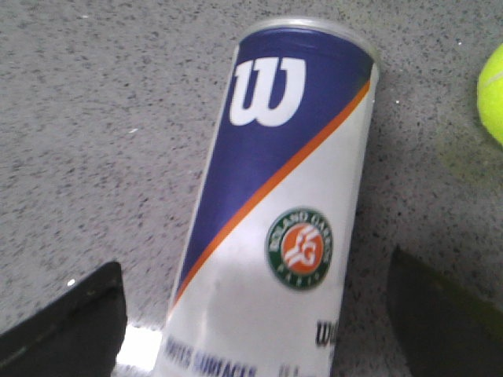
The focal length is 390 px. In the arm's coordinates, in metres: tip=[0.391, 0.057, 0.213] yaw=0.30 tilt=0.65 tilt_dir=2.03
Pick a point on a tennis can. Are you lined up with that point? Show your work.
Tennis can: at (255, 300)
Going straight down, the gripper lands at: (267, 286)
Offset right in the picture ≈ -0.005 m
Offset up in the picture ≈ -0.005 m
Picture right, in the arm's axes = (cos(yaw), sin(yaw)) = (cos(0.30), sin(0.30)) = (0.955, 0.296)
Picture up, in the arm's axes = (-sin(yaw), cos(yaw)) = (-0.296, 0.955)
Move = offset right × picture right + offset up × picture up = -0.005 × (0.955, 0.296) + (-0.005) × (-0.296, 0.955) = (-0.003, -0.006) m
Target = tip + move = (0.391, 0.057) + (-0.003, -0.006) = (0.388, 0.051) m
Distance to move = √((-0.003)² + (-0.006)²) = 0.007 m
Lined up (within 0.02 m)? 0.007 < 0.02, so yes
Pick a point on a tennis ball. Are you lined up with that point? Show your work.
Tennis ball: at (490, 86)
Going straight down, the gripper lands at: (267, 286)
Offset right in the picture ≈ 0.106 m
Offset up in the picture ≈ 0.091 m
Picture right, in the arm's axes = (cos(yaw), sin(yaw)) = (cos(0.30), sin(0.30)) = (0.955, 0.296)
Picture up, in the arm's axes = (-sin(yaw), cos(yaw)) = (-0.296, 0.955)
Move = offset right × picture right + offset up × picture up = 0.106 × (0.955, 0.296) + 0.091 × (-0.296, 0.955) = (0.074, 0.118) m
Target = tip + move = (0.391, 0.057) + (0.074, 0.118) = (0.465, 0.175) m
Distance to move = √(0.074² + 0.118²) = 0.139 m
Lined up (within 0.02 m)? 0.139 ≥ 0.02, so no
